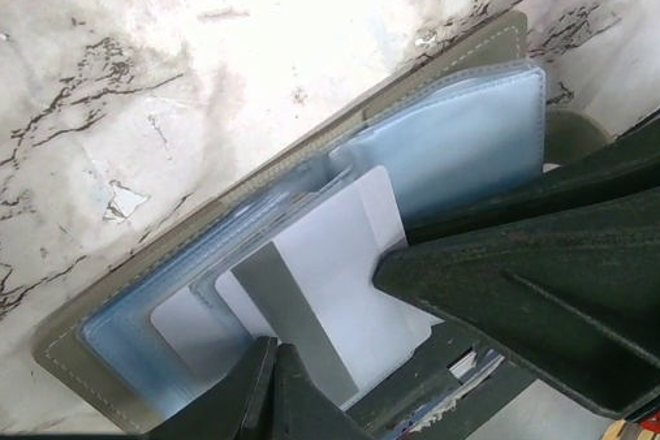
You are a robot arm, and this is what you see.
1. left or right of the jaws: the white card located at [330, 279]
Right
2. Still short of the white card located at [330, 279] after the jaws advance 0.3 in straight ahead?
Yep
